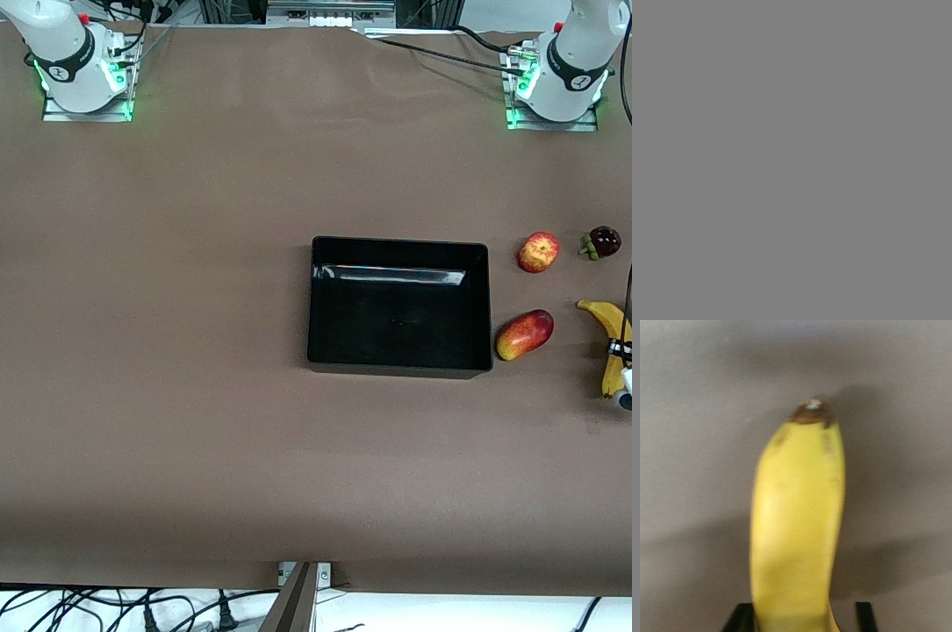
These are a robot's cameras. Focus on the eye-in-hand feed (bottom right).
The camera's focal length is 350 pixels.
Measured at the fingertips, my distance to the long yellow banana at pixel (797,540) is 2.3 in.
